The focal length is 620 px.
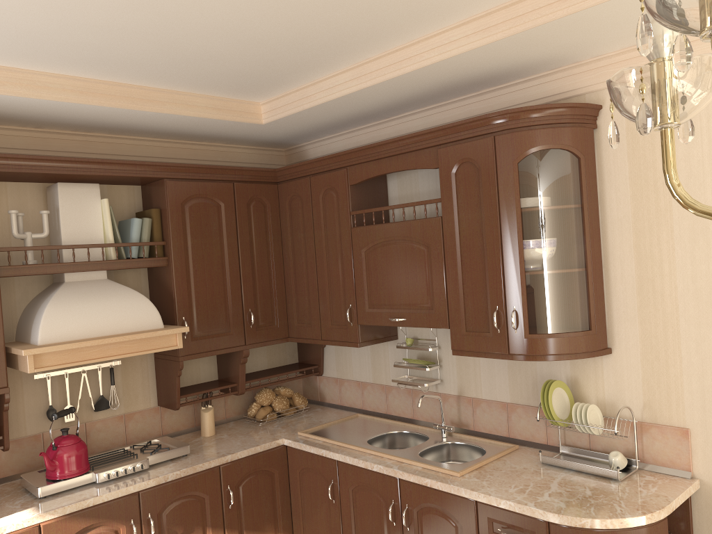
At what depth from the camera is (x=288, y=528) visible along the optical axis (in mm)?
3250

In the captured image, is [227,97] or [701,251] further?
[227,97]

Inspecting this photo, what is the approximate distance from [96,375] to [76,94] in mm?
1427

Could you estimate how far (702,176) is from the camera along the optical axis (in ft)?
7.44

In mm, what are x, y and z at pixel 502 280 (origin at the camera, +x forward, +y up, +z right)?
(2565, -56, 609)

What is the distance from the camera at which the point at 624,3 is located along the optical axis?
6.37 ft

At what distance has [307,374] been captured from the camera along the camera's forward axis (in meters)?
3.87

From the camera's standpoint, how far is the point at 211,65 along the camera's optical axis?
8.41 ft

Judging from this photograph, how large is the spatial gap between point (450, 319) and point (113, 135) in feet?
6.57

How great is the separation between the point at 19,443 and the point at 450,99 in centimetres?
264

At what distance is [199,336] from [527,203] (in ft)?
5.99

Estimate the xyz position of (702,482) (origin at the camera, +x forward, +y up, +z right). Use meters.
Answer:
(2.33, -0.82, 1.31)

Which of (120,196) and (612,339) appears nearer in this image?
(612,339)

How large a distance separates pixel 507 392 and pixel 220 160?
6.97ft

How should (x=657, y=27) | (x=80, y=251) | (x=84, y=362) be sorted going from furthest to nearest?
1. (x=80, y=251)
2. (x=84, y=362)
3. (x=657, y=27)

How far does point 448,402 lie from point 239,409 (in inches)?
52.3

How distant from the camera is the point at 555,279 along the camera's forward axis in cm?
248

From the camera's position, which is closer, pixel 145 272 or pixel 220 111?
pixel 220 111

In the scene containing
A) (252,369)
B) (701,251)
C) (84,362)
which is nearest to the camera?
(701,251)

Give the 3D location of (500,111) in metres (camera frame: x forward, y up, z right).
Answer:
(2.49, 0.63, 0.58)

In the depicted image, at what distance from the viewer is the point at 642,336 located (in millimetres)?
2460

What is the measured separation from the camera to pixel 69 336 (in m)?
2.76

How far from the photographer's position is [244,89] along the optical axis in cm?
294
